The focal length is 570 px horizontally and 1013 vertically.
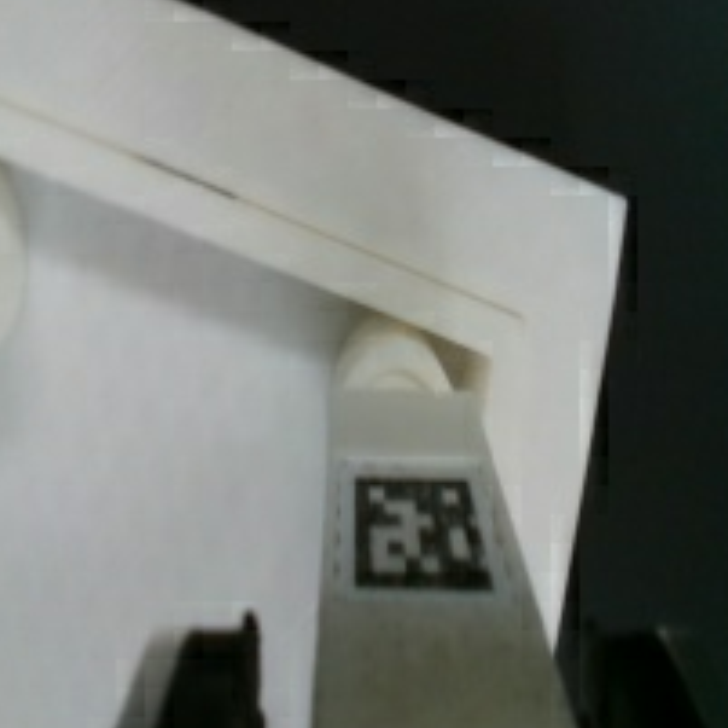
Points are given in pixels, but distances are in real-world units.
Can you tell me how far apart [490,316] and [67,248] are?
0.11m

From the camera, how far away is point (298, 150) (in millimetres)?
124

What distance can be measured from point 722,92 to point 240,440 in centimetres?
14.3

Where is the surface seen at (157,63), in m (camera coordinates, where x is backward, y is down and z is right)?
(-0.122, -0.036, -0.043)

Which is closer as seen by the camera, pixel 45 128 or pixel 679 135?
pixel 45 128

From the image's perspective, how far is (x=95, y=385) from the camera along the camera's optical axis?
15.5cm

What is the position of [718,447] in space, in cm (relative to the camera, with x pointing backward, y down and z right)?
(-16.7, 1.4, 10.5)

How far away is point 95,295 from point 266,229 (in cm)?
5.5

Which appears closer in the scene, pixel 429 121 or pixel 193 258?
pixel 429 121

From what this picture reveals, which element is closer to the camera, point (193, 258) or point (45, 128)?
point (45, 128)

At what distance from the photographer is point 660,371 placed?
0.16m

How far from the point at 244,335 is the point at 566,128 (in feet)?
0.30

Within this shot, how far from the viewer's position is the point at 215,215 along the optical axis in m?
0.12

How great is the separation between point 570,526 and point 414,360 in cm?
4.4

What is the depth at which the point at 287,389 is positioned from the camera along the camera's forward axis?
0.514 feet

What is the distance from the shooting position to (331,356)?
0.16m

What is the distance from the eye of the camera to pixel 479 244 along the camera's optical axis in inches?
5.05

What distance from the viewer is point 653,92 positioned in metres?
0.15

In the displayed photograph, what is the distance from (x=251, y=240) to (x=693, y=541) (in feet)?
0.46

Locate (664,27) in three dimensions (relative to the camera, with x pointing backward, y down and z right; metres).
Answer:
(-0.153, -0.051, 0.081)

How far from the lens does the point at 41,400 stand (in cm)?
15.4
